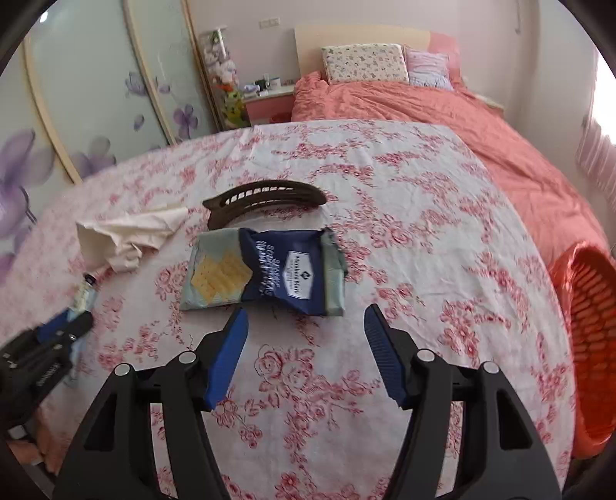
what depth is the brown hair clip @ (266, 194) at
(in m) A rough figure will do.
0.19
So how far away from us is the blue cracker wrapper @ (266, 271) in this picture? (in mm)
133
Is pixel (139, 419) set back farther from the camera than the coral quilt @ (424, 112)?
No
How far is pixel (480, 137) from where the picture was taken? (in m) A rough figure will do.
0.83
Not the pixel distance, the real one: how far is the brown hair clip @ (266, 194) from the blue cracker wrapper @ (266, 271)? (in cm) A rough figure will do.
8
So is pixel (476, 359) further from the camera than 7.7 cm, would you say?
Yes
